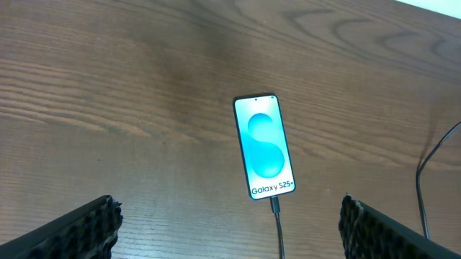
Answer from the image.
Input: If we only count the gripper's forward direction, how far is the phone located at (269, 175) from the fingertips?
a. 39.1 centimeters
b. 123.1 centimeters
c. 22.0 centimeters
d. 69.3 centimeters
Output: c
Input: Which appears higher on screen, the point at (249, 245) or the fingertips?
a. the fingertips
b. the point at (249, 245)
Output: a
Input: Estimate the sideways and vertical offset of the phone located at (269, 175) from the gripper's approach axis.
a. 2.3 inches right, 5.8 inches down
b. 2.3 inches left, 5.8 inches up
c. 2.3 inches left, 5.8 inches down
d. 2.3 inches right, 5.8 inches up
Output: a
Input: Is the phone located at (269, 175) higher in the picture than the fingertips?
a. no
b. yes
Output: b
